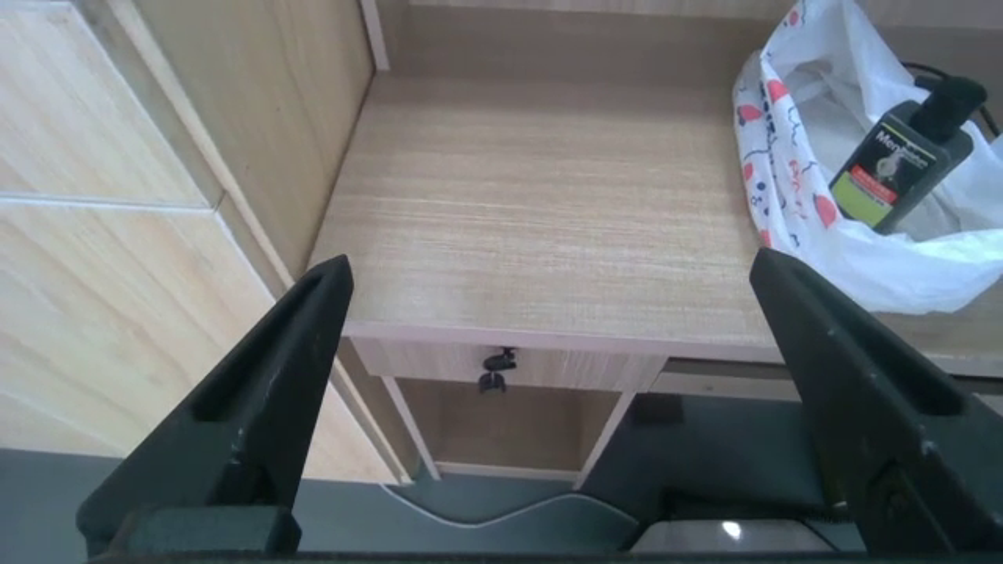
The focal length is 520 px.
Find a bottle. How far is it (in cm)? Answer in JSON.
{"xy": [914, 148], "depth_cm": 39.1}
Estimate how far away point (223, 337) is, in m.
0.462
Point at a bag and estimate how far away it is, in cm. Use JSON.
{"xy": [820, 85], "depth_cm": 54.2}
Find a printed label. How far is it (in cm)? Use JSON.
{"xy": [889, 165], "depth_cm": 41.2}
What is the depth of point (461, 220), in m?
0.455
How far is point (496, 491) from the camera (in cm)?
100.5
